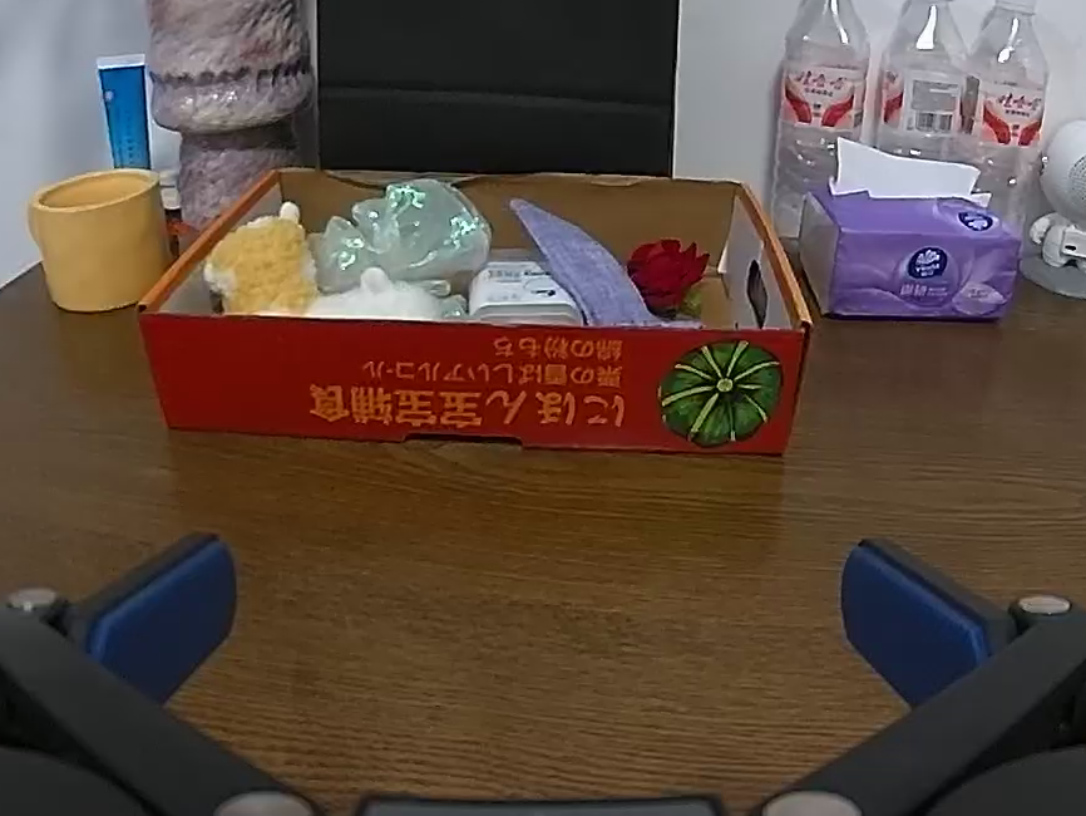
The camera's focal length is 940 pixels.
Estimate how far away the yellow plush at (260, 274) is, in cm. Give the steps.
True size: about 5.3 cm
Edge pixels: (219, 295), (309, 250)
Apparent size = sqrt((309 - 219)^2 + (295 - 250)^2) = 101 px
Distance = focal length * true size / apparent size = 940 * 5.3 / 101 = 49.3 cm
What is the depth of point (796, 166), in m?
0.675
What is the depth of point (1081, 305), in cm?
62.4
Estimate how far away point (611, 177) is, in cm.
62.3
